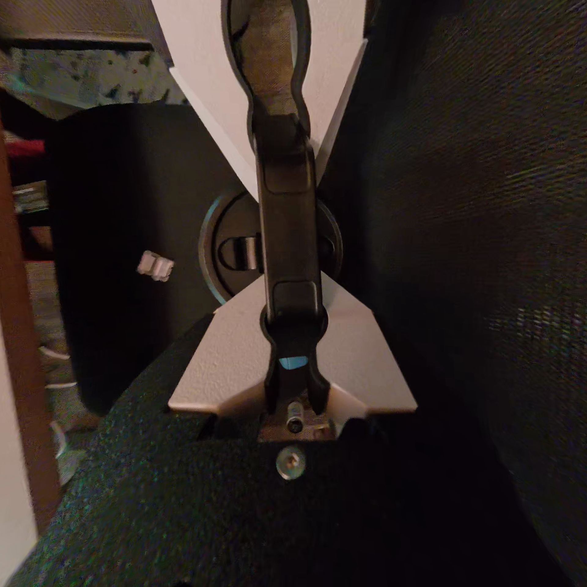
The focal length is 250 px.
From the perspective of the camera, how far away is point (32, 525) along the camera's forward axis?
248mm

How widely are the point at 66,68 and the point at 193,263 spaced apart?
437 mm

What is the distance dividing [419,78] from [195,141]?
362mm

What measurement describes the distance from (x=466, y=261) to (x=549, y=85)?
5.4 centimetres

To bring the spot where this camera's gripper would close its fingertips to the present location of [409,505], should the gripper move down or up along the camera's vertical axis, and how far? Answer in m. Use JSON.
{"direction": "down", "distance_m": 0.053}

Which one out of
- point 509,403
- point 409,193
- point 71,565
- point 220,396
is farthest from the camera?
point 409,193

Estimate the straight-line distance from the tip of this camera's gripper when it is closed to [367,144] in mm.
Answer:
96

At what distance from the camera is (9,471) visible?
0.796 feet

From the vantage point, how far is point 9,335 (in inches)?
9.37

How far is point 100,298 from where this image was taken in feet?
1.370

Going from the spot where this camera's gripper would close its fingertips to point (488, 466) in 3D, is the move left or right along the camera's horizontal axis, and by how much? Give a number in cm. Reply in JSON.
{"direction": "right", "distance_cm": 4.2}

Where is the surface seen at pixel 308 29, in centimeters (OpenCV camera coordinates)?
(0.5, -8.7, 8.1)

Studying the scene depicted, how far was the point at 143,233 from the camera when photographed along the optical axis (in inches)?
15.74

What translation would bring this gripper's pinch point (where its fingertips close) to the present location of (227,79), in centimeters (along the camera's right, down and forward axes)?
(-2.3, -6.0, -6.7)

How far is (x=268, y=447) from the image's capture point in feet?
0.172

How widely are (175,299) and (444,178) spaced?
1.344 ft

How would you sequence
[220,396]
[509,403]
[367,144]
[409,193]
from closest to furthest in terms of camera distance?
[220,396], [509,403], [409,193], [367,144]

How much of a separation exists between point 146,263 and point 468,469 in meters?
0.456

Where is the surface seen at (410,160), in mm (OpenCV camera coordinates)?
(59, -67, 123)

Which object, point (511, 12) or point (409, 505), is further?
point (511, 12)

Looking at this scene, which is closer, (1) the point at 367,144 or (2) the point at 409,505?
(2) the point at 409,505

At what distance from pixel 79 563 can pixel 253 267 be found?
132 millimetres

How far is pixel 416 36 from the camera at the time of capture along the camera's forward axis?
11.2cm

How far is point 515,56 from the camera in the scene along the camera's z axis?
0.250 ft

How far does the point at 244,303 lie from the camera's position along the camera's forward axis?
4.03 inches

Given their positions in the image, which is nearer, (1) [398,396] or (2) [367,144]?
(1) [398,396]

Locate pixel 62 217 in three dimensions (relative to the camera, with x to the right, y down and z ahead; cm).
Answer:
(-37.8, -12.5, 40.3)
